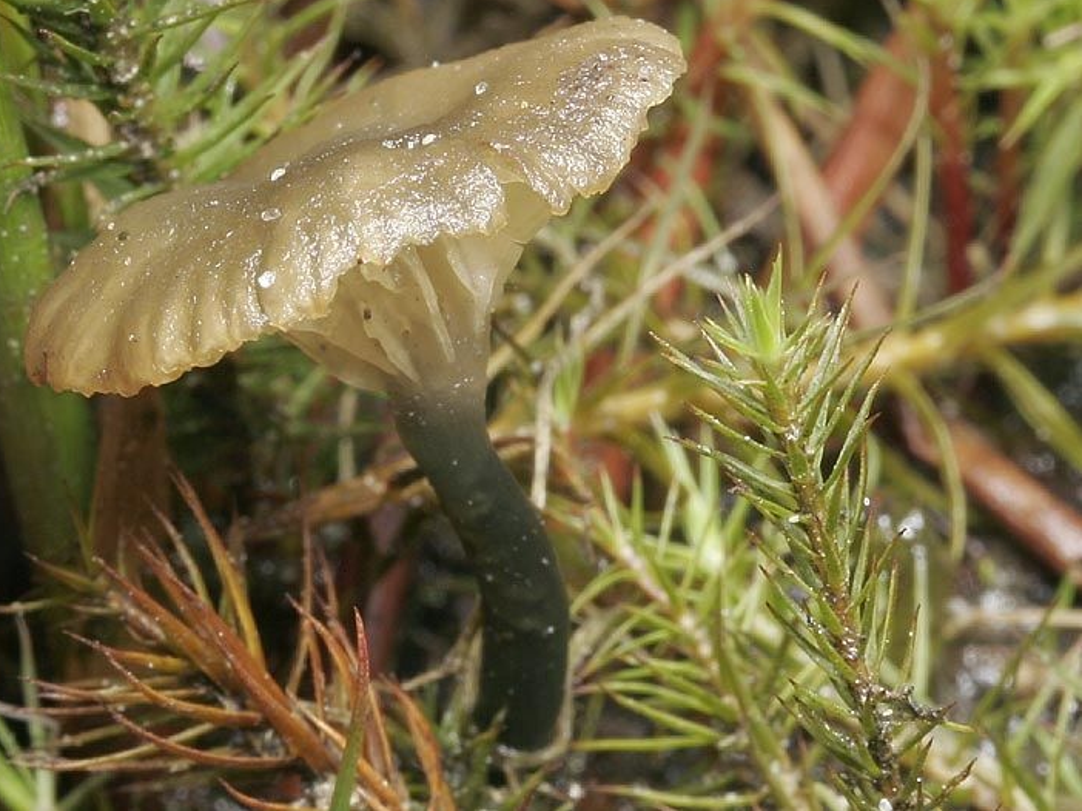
I'd like to know the width of the mushroom stem at (498, 561). A rough figure will do. Tell me briefly.
For the mushroom stem at (498, 561), the width is 3 millimeters.

What is the distance between the reddish plant stem at (951, 161) and the mushroom stem at (498, 561), measured point to point? A rough figure will do. Answer in a sentence.
The actual distance between the reddish plant stem at (951, 161) and the mushroom stem at (498, 561) is close to 35 millimeters.

Tell me the distance from the viewpoint to the reddish plant stem at (951, 161). A rough figure will do. Answer in a sentence.
From where the picture was taken, the reddish plant stem at (951, 161) is about 97 millimeters away.

How far into the scene is the mushroom at (389, 282), counting from the camera? A rough figure will do. Answer in a sentence.
From the viewpoint of this photo, the mushroom at (389, 282) is 65 millimeters away.

Measure the mushroom stem at (498, 561) for me, longest side. A rough figure will do. Answer in a sentence.
Along its longest axis, the mushroom stem at (498, 561) measures 12 millimeters.

